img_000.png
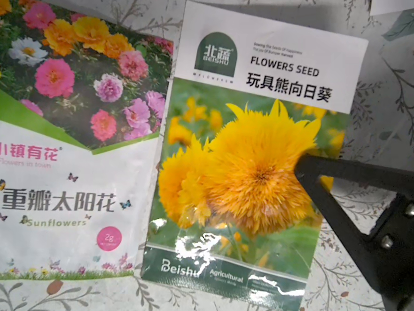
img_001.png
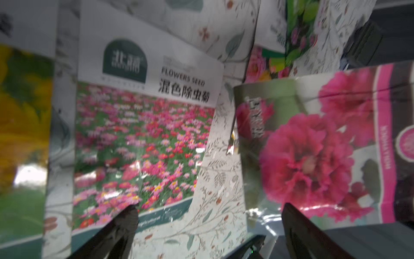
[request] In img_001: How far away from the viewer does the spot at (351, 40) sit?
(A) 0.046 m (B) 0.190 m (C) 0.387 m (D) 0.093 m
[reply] C
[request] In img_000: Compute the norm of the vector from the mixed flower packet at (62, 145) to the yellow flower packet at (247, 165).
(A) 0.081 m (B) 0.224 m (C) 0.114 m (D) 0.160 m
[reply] C
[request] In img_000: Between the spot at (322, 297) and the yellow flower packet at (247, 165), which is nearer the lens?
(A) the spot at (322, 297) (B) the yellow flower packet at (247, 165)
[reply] B
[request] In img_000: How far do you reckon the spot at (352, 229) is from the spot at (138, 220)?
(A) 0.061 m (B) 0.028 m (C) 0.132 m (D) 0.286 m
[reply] C
